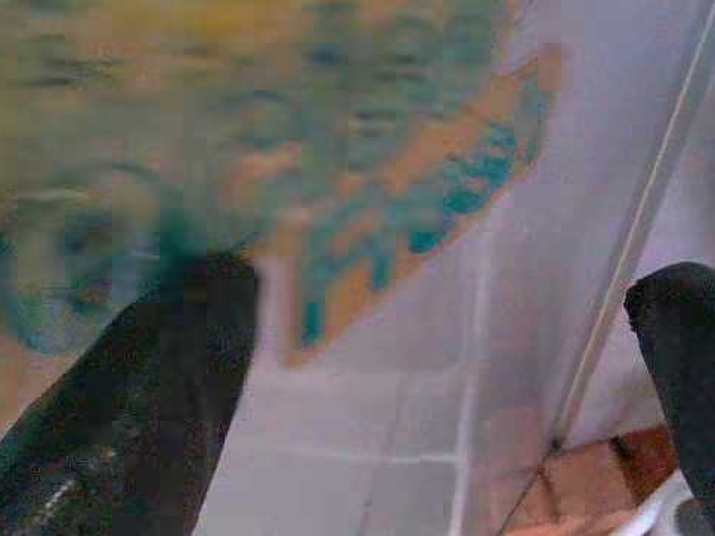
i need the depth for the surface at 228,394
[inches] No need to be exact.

Approximately 3 in.

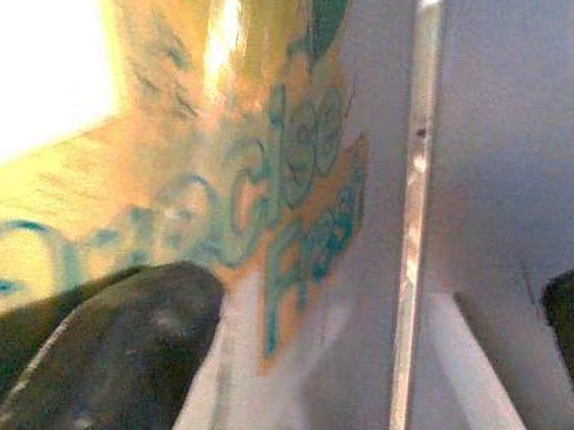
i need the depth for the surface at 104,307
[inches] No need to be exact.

Approximately 3 in.

